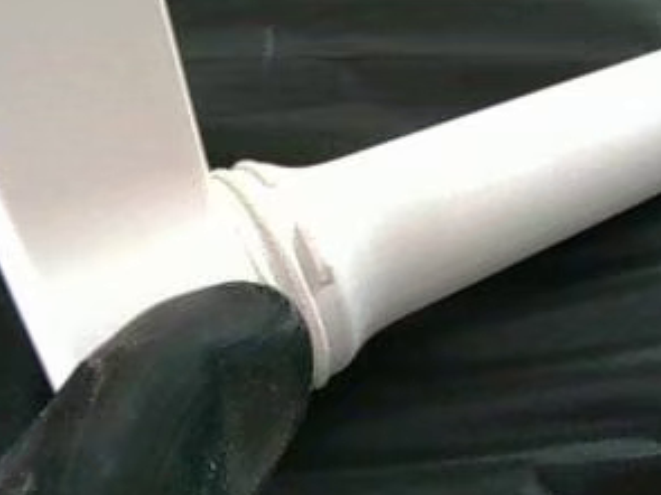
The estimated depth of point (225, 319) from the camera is 3 inches.
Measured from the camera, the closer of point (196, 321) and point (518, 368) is point (196, 321).
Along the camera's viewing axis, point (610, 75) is 8 inches out.
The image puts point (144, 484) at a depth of 3 inches.
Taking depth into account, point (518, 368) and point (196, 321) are 5 inches apart.
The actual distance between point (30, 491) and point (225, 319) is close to 1 inch.
